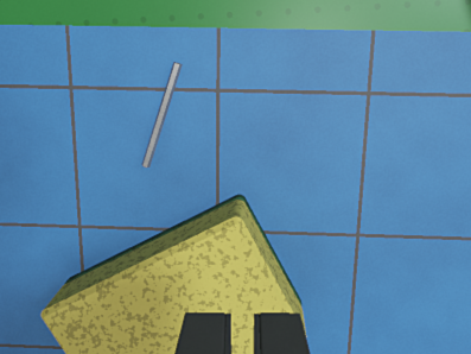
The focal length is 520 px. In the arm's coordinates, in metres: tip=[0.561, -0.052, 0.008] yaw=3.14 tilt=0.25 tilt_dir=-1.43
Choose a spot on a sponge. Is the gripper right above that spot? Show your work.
Sponge: at (153, 295)
Going straight down, the gripper lands at: (252, 204)
Gap right in the image ~ -0.035 m
Gap up in the image ~ -0.025 m
Image right, in the arm's axes = (cos(yaw), sin(yaw)) = (cos(3.14), sin(3.14)) = (-1.000, 0.002)
Image up, in the arm's axes = (-sin(yaw), cos(yaw)) = (-0.002, -1.000)
Move = gap right * image right + gap up * image up = -0.035 * (-1.000, 0.002) + (-0.025) * (-0.002, -1.000) = (0.035, 0.025) m
Target = tip + move = (0.561, -0.052) + (0.035, 0.025) = (0.596, -0.027) m
Distance to move = sqrt(0.035**2 + 0.025**2) = 0.043 m
Lined up (within 0.02 m)? 0.043 >= 0.02, so no
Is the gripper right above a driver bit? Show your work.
Driver bit: at (161, 114)
Going straight down, the gripper lands at: (252, 204)
Gap right in the image ~ -0.034 m
Gap up in the image ~ 0.037 m
Image right, in the arm's axes = (cos(yaw), sin(yaw)) = (cos(3.14), sin(3.14)) = (-1.000, 0.002)
Image up, in the arm's axes = (-sin(yaw), cos(yaw)) = (-0.002, -1.000)
Move = gap right * image right + gap up * image up = -0.034 * (-1.000, 0.002) + 0.037 * (-0.002, -1.000) = (0.034, -0.037) m
Target = tip + move = (0.561, -0.052) + (0.034, -0.037) = (0.595, -0.089) m
Distance to move = sqrt(0.034**2 + (-0.037)**2) = 0.050 m
Lined up (within 0.02 m)? 0.050 >= 0.02, so no
